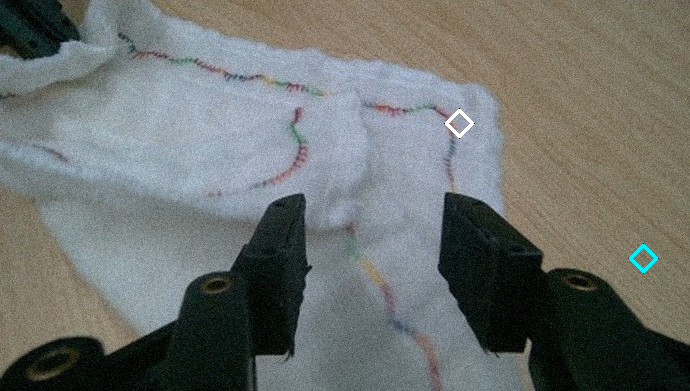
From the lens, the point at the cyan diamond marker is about 7 in away.
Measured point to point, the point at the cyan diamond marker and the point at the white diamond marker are 4 in apart.
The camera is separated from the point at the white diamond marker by 8 in.
